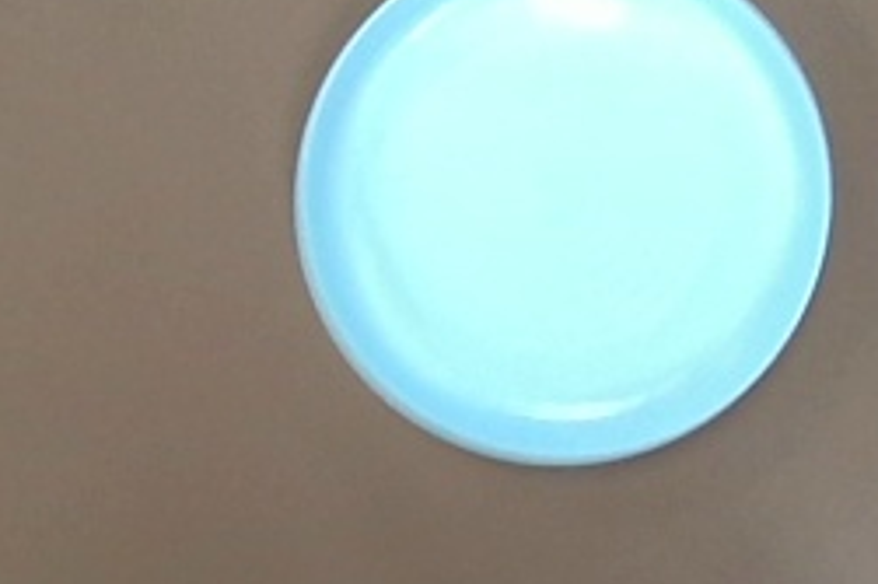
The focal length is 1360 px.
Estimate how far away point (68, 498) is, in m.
0.53
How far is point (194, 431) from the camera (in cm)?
52.0
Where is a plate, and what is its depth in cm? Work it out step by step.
Location: (564, 197)
Opposite edges: (374, 388), (755, 7)
Size in pixels = √((755 - 374)² + (388 - 7)²) = 539 px
Real size ≈ 18.8 cm
Depth = focal length × real size / size in pixels = 1360 × 18.8 / 539 = 47.4 cm
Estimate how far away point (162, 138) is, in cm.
50.8
